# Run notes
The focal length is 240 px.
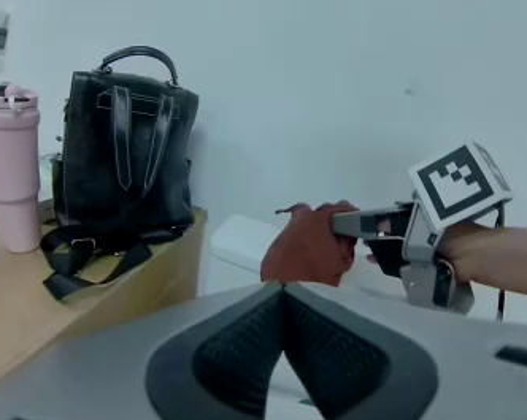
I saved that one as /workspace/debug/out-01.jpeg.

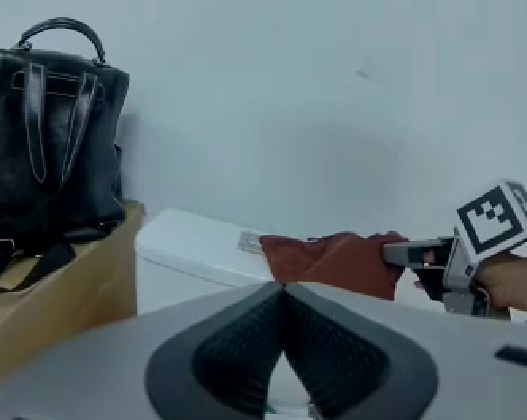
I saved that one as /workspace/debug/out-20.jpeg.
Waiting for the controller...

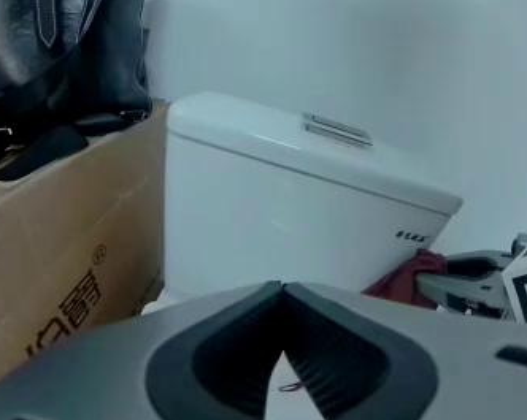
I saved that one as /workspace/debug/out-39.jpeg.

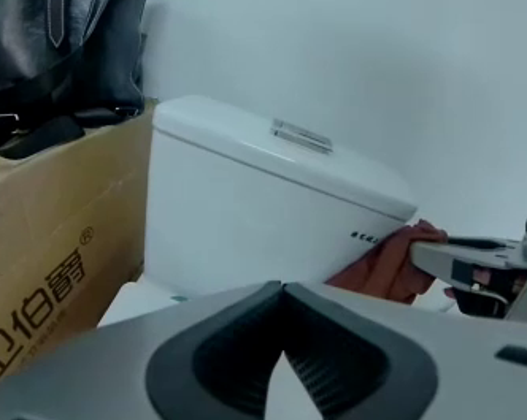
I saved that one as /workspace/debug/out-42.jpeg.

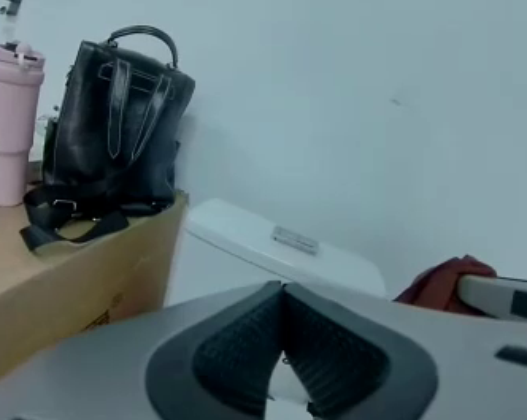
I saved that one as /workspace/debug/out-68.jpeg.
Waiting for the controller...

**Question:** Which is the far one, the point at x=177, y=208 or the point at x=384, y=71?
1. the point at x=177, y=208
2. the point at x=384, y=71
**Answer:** 1.

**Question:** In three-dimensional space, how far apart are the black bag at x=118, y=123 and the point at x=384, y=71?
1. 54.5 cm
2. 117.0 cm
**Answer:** 1.

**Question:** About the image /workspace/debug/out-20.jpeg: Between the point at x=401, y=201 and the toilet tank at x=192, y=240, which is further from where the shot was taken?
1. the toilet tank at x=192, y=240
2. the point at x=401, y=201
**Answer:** 2.

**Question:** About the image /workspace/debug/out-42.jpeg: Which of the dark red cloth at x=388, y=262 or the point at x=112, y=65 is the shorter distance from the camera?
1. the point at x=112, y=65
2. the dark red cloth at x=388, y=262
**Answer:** 2.

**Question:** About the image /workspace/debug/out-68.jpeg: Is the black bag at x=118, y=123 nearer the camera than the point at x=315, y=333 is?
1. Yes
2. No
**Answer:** 2.

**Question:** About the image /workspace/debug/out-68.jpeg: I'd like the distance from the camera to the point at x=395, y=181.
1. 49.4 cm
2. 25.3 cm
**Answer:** 1.

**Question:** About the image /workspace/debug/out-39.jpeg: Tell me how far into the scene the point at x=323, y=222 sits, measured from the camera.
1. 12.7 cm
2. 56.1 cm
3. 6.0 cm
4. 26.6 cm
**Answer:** 4.

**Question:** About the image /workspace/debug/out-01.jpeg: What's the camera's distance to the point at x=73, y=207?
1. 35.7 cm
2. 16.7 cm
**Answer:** 1.

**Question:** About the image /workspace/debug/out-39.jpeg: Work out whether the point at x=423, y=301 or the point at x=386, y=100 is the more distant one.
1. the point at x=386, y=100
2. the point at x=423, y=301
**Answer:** 1.

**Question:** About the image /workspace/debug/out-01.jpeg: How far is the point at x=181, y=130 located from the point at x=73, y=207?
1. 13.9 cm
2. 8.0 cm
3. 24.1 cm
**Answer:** 3.

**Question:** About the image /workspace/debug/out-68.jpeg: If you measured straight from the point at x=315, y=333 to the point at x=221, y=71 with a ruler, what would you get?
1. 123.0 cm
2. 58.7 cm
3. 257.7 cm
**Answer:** 2.

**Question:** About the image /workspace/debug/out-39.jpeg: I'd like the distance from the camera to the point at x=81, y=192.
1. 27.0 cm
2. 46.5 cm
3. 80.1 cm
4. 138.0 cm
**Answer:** 1.

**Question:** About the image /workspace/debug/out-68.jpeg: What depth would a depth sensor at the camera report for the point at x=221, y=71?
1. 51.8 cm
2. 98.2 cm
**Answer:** 1.

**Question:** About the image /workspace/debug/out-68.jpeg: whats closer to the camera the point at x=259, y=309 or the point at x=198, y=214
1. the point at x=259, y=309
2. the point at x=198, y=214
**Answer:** 1.

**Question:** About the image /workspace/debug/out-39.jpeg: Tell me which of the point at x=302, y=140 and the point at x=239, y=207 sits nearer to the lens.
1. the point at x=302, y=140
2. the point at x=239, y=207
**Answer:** 1.

